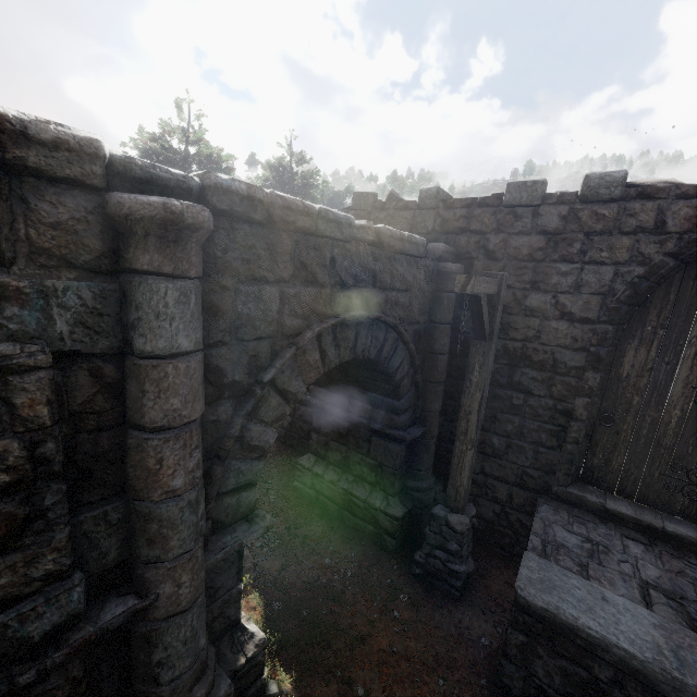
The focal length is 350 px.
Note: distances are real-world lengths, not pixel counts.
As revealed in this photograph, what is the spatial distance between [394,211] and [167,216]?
17.2ft

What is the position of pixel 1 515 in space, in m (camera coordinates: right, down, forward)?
(-1.83, 0.88, 1.84)

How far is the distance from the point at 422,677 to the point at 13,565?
4.41 metres

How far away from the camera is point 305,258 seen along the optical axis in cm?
331

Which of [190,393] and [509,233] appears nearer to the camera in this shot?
[190,393]

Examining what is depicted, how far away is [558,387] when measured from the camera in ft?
17.8

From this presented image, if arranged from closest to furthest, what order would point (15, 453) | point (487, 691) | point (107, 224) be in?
point (15, 453) < point (107, 224) < point (487, 691)

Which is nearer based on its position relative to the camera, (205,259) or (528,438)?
(205,259)

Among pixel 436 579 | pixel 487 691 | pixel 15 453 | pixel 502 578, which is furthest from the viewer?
pixel 502 578

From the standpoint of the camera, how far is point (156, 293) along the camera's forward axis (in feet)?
7.03

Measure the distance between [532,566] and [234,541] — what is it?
3.50 m

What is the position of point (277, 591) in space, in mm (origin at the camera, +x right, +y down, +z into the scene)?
(-999, 3408, 4879)

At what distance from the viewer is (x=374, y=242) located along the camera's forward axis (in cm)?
409

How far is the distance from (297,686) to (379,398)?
360 cm

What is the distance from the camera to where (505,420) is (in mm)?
5922

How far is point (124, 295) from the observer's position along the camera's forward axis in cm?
216

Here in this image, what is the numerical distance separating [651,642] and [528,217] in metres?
5.19

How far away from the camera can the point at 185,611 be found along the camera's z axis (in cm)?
268

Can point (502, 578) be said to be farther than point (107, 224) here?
Yes

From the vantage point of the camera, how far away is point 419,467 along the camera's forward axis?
616 centimetres

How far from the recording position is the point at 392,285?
4.63m

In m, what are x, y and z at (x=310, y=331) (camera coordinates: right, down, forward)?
(-0.38, -0.17, 3.49)

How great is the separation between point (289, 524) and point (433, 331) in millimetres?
4303
